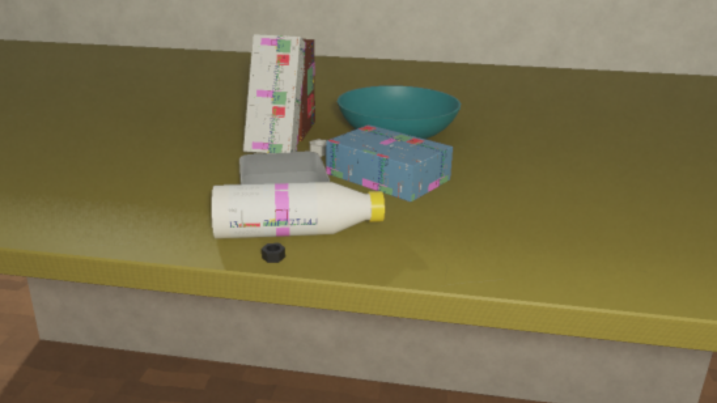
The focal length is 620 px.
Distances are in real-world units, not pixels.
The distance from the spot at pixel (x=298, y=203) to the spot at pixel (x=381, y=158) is 5.8 in.
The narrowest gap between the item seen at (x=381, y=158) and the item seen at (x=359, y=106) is 0.5 in.
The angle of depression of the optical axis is 25 deg.
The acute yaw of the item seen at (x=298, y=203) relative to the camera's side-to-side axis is 7 deg.
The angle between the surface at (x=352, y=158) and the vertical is 0 deg.
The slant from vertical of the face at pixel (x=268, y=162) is 0 deg.
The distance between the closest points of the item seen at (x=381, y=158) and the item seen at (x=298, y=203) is 2.5 in.
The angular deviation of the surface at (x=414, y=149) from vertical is 90 deg.
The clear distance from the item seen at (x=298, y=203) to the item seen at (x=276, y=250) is 0.6 in.
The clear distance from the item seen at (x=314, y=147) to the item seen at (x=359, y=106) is 1.7 in.
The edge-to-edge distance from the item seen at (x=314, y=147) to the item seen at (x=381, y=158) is 1.7 in.
